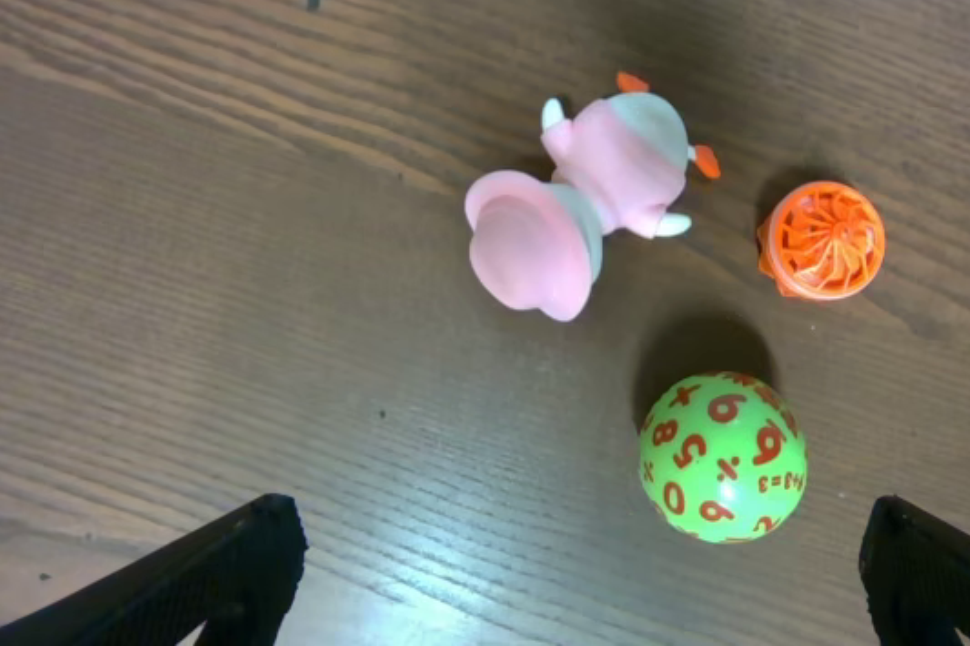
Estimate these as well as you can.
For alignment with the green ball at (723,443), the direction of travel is right.
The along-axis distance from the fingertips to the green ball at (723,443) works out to 98 millimetres.
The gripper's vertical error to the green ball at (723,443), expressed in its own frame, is 59 millimetres down.
